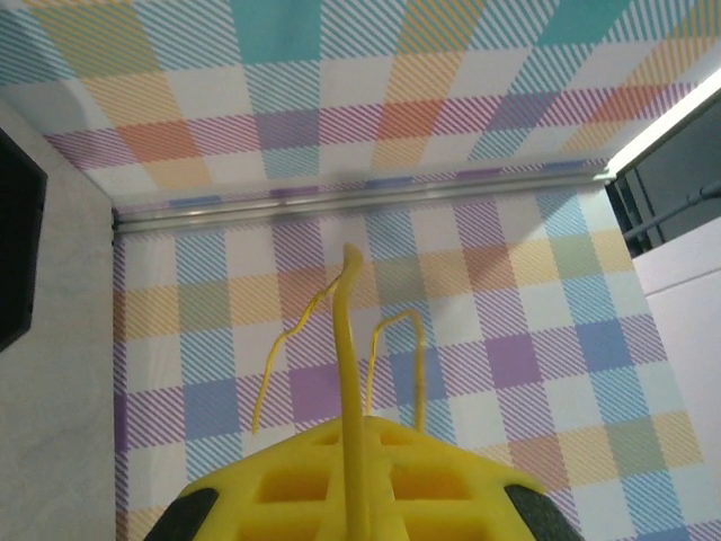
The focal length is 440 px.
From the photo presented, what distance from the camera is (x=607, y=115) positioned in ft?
2.332

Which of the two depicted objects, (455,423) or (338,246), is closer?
(455,423)

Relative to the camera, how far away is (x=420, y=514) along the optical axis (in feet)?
0.202

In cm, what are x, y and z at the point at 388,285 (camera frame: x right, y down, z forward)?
(6.2, 2.5, 81.1)

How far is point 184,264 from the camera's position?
2.598 feet

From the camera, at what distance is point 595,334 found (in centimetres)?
81.1

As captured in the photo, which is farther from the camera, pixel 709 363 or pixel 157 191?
pixel 709 363

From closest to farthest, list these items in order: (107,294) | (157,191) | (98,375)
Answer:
(98,375) → (107,294) → (157,191)

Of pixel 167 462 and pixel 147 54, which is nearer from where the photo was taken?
pixel 147 54

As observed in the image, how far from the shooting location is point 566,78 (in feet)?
1.984

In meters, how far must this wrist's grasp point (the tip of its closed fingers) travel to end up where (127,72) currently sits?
0.520

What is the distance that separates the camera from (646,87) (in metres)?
0.654

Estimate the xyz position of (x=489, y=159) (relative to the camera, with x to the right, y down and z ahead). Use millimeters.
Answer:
(244, -202, 795)

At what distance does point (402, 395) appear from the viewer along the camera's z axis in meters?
0.757

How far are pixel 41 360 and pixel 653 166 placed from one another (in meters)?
3.001

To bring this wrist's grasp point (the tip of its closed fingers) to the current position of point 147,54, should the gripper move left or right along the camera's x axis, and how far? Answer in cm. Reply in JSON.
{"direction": "left", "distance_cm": 21.8}

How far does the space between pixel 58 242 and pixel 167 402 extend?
31.6cm

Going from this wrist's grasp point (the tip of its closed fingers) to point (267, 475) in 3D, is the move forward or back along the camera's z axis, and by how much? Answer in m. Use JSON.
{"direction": "back", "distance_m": 0.022}

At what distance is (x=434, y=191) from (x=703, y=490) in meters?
0.691

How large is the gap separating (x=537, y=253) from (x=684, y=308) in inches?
63.71

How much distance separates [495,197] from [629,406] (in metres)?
0.449

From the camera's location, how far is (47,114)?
51.3 centimetres

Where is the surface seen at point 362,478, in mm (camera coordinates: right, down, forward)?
(1, 31, 66)

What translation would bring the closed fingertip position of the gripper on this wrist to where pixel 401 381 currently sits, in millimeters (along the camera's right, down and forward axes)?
(81, 154, 671)

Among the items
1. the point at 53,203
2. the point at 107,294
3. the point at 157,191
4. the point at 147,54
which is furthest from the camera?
the point at 157,191

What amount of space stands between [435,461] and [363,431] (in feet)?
0.043

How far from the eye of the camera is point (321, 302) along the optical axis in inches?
31.25
